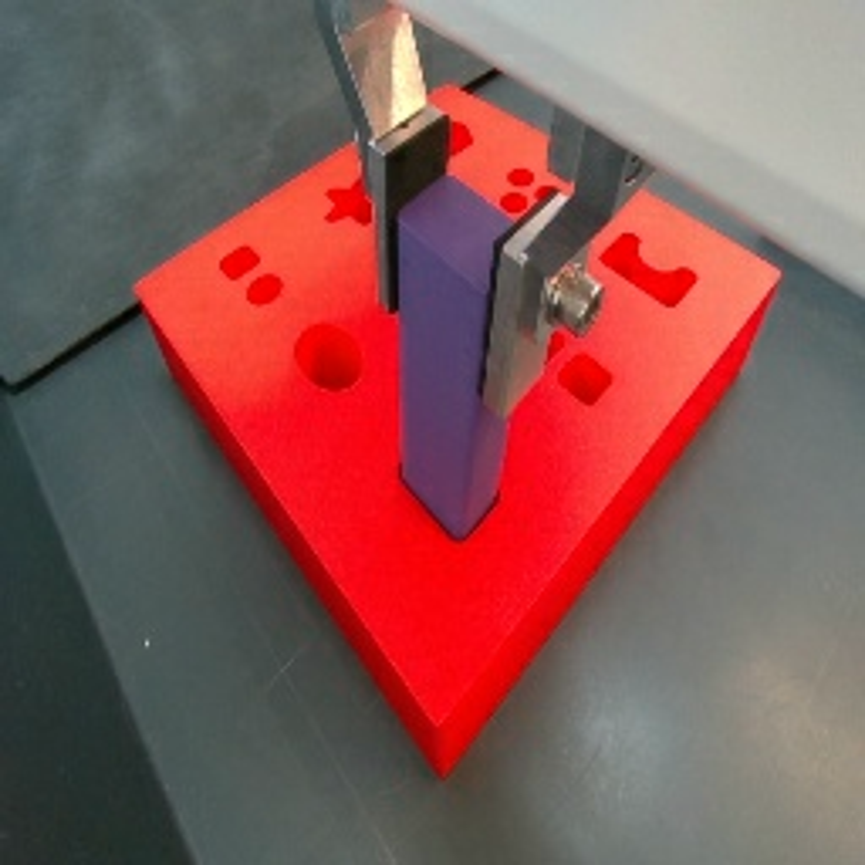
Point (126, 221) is 33 millimetres above the table.
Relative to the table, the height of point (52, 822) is 49 millimetres.
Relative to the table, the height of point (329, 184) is 50 millimetres.
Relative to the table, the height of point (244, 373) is 50 millimetres.
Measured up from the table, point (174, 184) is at 36 millimetres.
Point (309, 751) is 0 millimetres above the table.
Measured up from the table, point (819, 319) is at 0 millimetres.
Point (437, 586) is 48 millimetres above the table.
